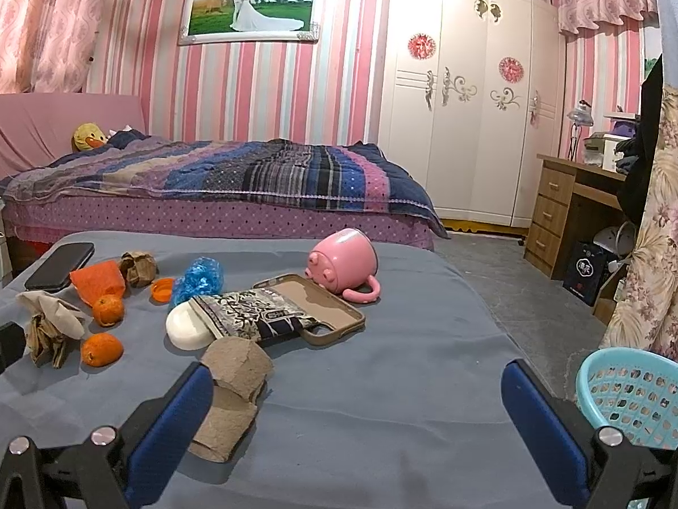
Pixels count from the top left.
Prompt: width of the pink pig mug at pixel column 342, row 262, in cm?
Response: 9.4 centimeters

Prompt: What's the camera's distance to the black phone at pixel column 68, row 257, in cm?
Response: 42.4 centimeters

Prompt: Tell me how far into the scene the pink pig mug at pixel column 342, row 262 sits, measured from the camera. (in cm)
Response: 43.8 centimeters

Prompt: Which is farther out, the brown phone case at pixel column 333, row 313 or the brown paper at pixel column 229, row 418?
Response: the brown phone case

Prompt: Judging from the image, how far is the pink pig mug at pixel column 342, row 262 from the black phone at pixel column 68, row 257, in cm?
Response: 44.7 centimeters

